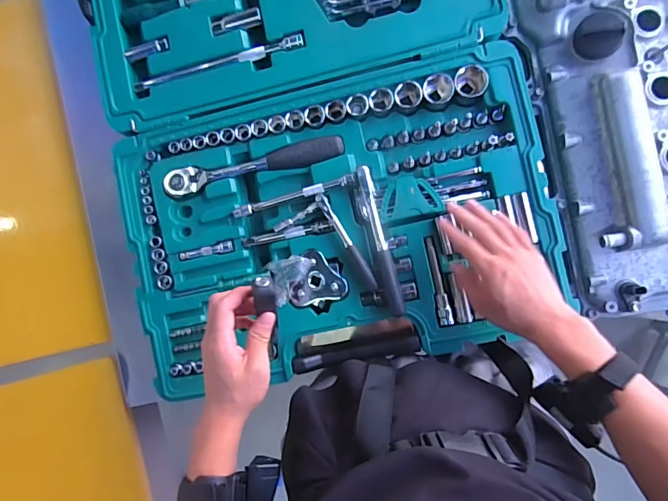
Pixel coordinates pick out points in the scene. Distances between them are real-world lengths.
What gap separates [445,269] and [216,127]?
1.186ft

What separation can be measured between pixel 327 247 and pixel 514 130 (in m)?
0.278

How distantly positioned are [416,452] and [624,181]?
16.50 inches

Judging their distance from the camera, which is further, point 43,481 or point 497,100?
point 43,481

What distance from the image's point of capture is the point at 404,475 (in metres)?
0.330

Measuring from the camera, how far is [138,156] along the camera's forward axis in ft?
1.935

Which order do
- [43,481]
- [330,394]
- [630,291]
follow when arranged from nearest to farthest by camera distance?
[330,394], [630,291], [43,481]

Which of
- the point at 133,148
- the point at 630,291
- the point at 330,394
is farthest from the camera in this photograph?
the point at 133,148

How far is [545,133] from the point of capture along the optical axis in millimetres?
583

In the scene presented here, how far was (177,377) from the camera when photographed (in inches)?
22.46

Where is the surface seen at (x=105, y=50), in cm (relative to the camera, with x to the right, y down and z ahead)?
(-32.5, -28.2, 60.0)

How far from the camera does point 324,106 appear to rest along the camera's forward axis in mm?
573

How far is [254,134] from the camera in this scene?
584mm

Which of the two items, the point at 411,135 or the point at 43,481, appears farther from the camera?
the point at 43,481

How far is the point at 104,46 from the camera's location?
59.9 centimetres

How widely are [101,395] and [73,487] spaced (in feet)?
0.505

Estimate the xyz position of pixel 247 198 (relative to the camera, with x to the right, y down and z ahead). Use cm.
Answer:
(-12.4, -7.3, 60.9)

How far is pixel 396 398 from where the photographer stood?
0.435 m

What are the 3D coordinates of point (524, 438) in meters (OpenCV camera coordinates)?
(0.175, 0.173, 0.396)

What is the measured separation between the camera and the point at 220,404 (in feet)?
1.338

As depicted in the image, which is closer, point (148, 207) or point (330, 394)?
point (330, 394)

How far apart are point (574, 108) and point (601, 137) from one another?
5.0 cm

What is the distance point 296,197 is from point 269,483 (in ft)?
1.109
